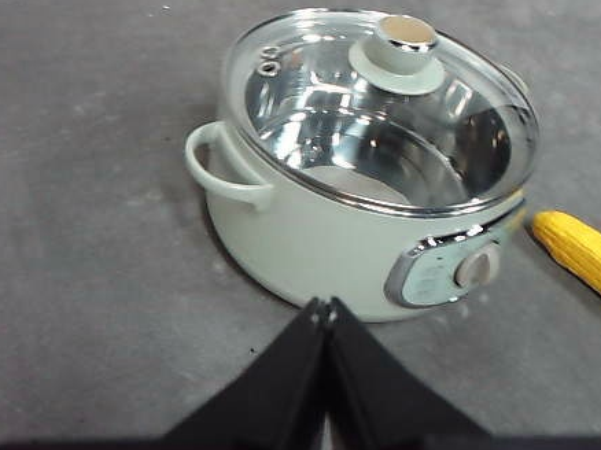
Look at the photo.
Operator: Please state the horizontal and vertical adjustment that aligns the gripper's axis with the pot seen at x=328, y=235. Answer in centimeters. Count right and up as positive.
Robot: (0.3, -9.3)
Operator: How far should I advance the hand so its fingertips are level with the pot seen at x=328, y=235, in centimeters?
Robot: 24.8
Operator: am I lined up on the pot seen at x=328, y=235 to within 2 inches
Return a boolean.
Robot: False
